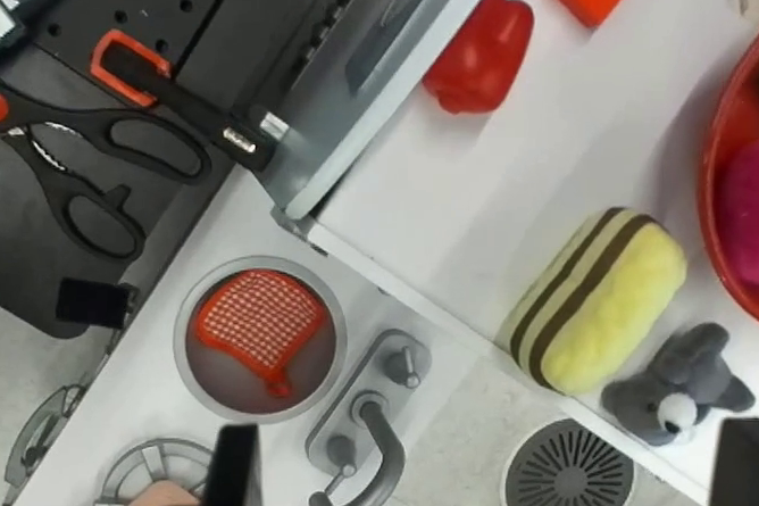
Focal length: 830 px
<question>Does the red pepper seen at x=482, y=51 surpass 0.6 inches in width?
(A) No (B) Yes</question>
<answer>B</answer>
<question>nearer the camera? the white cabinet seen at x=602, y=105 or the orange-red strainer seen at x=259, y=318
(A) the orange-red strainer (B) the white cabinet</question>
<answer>B</answer>
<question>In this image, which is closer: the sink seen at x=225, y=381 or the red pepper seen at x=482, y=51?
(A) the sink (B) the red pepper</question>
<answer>B</answer>
